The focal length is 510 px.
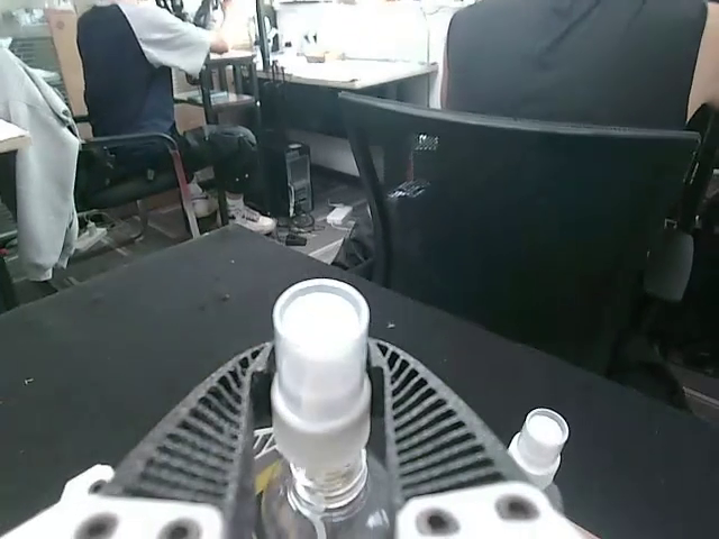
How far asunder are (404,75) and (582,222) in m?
1.561

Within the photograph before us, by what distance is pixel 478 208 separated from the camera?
2.071 feet

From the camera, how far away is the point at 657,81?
0.642 meters

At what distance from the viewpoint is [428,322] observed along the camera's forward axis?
50.5 centimetres

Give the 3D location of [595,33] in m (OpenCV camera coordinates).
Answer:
(0.317, -0.302, 0.667)

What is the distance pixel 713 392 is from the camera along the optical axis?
119.8 centimetres

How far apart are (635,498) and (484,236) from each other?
0.357 m

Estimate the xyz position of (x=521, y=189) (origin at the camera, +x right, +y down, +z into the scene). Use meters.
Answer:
(0.194, -0.087, 0.588)

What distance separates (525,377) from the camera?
0.439 metres

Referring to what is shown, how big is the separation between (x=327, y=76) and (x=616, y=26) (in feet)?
4.709

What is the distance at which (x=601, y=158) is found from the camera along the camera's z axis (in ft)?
1.715

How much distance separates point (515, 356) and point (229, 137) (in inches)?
65.91

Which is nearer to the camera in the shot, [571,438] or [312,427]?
[312,427]

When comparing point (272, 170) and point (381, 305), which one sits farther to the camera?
point (272, 170)

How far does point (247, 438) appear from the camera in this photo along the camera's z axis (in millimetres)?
99

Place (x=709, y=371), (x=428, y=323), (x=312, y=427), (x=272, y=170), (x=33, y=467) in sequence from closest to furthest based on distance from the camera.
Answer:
1. (x=312, y=427)
2. (x=33, y=467)
3. (x=428, y=323)
4. (x=709, y=371)
5. (x=272, y=170)

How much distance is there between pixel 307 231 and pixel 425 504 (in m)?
2.021

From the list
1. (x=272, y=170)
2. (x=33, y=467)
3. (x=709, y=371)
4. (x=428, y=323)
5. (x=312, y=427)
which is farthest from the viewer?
(x=272, y=170)

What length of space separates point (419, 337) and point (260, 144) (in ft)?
5.946

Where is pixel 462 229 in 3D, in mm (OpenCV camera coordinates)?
(142, -45, 661)

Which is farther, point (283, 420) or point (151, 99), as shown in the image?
point (151, 99)

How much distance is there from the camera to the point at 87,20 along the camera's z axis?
61.83 inches

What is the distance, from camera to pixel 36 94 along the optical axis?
125.6 centimetres
